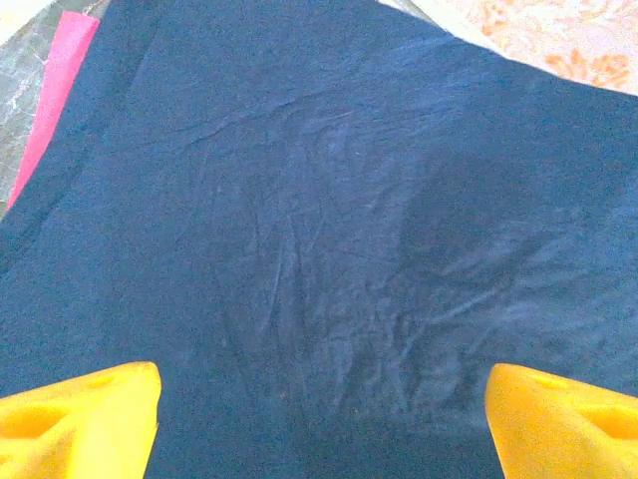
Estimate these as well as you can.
How far ahead of the fingertips, along the gripper's axis, is the pink sheet at (55, 96)?
[1] 20 mm
[2] 9 mm
[3] 87 mm
[4] 41 mm
3
Determine the axial distance between the fingertips and the navy napkin at (339, 221).
[1] 215 mm
[2] 44 mm
[3] 98 mm
[4] 20 mm
2
How much up or down, in gripper terms, separates the jaws' aim from the pink sheet at (55, 96)?
[1] up: 56 mm
[2] down: 56 mm
1
Need the left-right offset of the navy napkin at (339, 221) wrt the fingertips.
Right: 5 mm.
How much do the fingers need to go left or right to get in line with the pink sheet at (55, 96)?
[1] right: 102 mm
[2] left: 102 mm
2
In the wrist camera's image, what's the vertical gap between the navy napkin at (339, 221) and the gripper's pointing direction?
[1] up: 23 mm
[2] down: 23 mm
1
